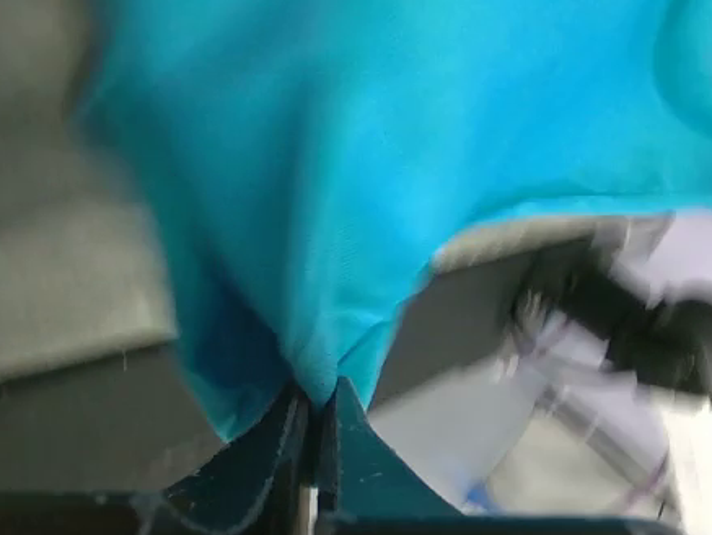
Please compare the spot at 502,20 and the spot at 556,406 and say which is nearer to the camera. The spot at 502,20.
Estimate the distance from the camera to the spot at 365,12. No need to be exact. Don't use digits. Seventeen centimetres.
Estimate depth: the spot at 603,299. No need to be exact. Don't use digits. Fifty-two centimetres.
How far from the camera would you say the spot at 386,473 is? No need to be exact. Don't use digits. Nine centimetres.
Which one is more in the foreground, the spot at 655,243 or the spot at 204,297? The spot at 204,297.
